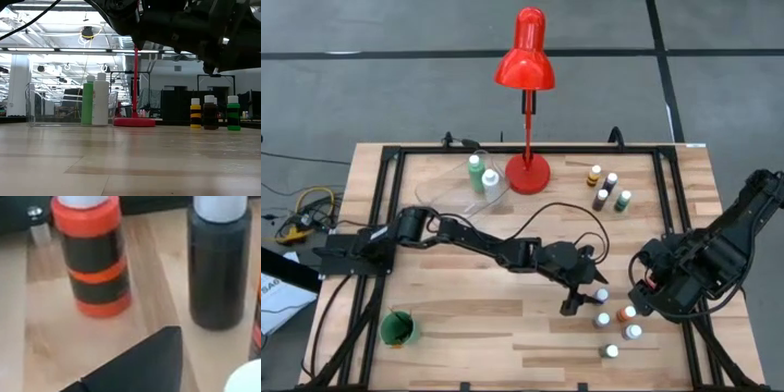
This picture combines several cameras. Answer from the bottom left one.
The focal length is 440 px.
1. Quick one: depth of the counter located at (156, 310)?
Estimated at 279 mm.
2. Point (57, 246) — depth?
333 mm.
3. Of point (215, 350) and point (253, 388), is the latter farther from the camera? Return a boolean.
false
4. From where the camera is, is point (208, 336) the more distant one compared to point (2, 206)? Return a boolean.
false
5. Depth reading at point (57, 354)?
264 mm from the camera.
